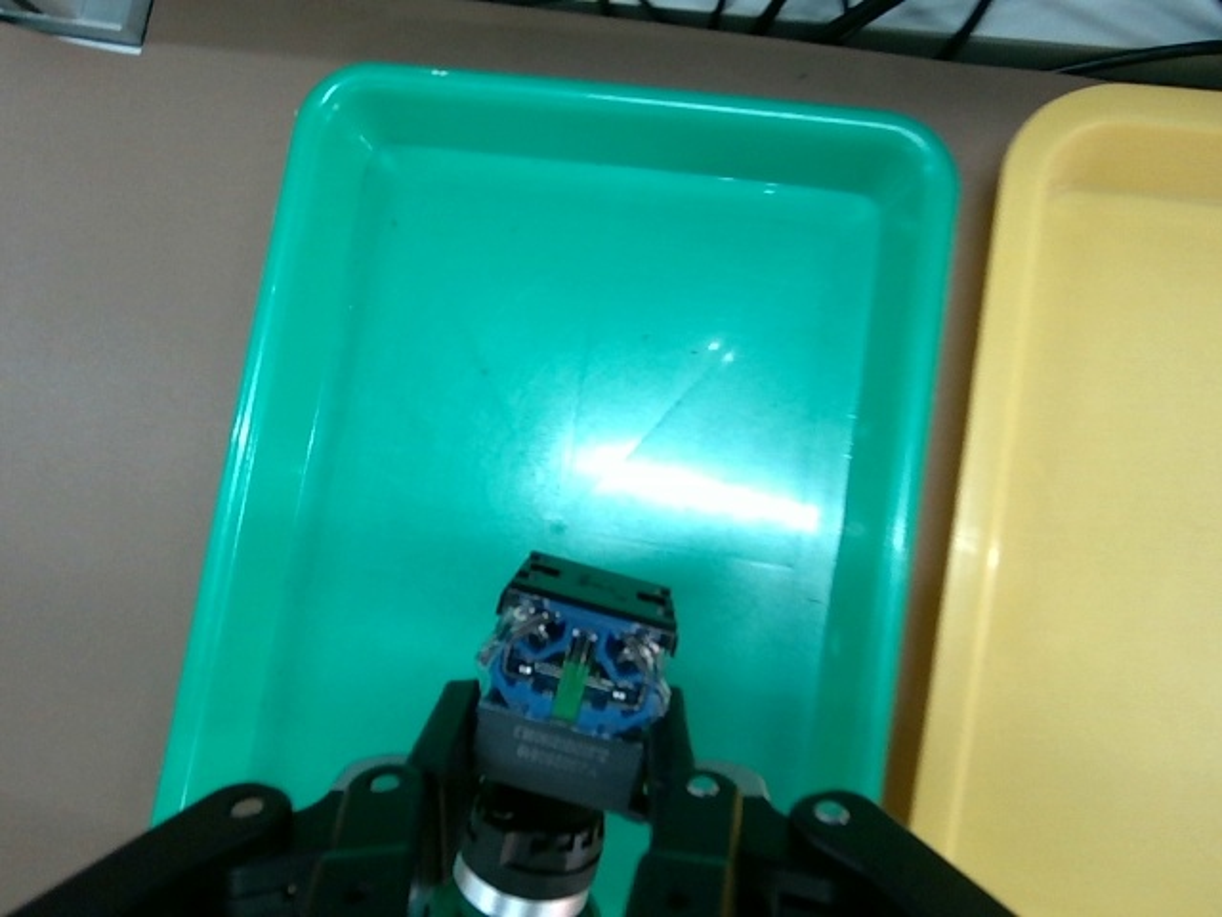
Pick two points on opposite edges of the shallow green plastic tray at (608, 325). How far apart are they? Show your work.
Real span ≈ 24.7 cm
Edges: (234, 430), (913, 512)
Span in pixels = √((913 - 234)² + (512 - 430)²) = 684 px
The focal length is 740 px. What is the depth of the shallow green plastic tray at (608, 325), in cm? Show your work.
Depth = focal length · real span / span in pixels = 740 · 24.7 / 684 = 26.7 cm
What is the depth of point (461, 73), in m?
0.280
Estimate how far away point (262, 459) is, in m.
0.279
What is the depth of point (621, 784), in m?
0.127
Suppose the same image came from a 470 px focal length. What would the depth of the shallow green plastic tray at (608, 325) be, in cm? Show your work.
Depth = focal length · real span / span in pixels = 470 · 24.7 / 684 = 17.0 cm
